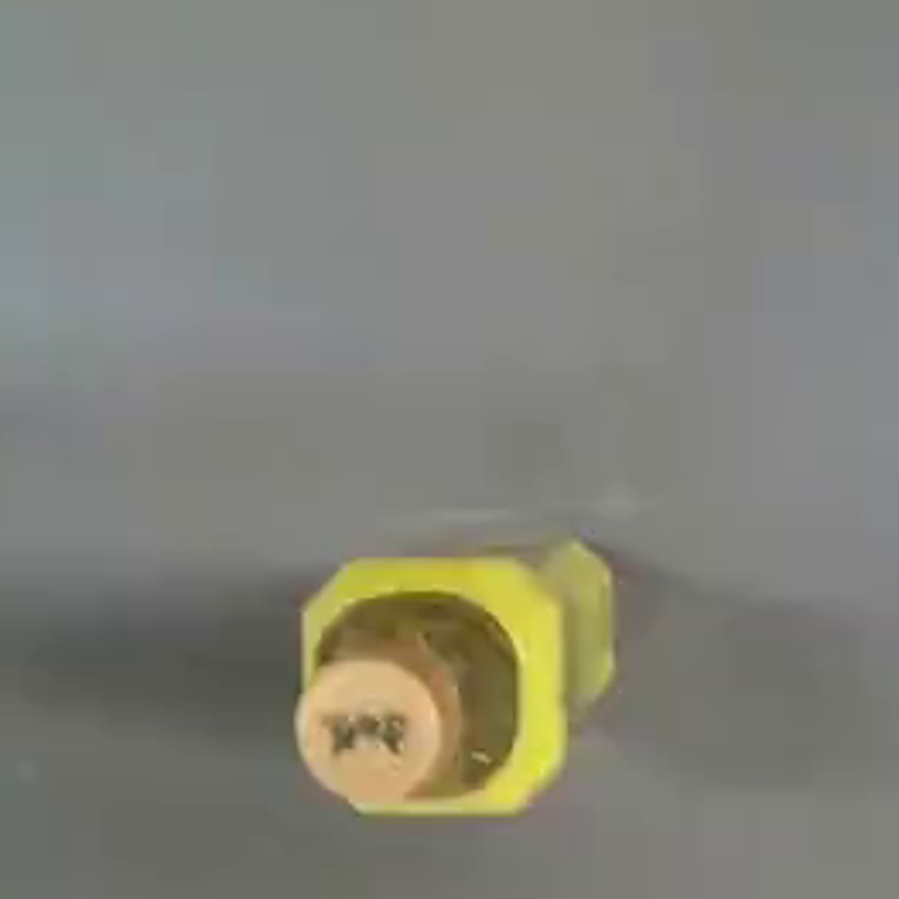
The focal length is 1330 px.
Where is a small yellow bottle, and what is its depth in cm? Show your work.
Pixel: (452, 664)
Opposite edges: (454, 558), (454, 815)
Apparent span = 815 - 558 = 257 px
Actual span ≈ 5.9 cm
Distance = focal length * actual span / apparent span = 1330 * 5.9 / 257 = 30.5 cm
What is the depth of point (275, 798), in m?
0.482
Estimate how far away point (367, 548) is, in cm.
46.8
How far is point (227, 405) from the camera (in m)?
0.467
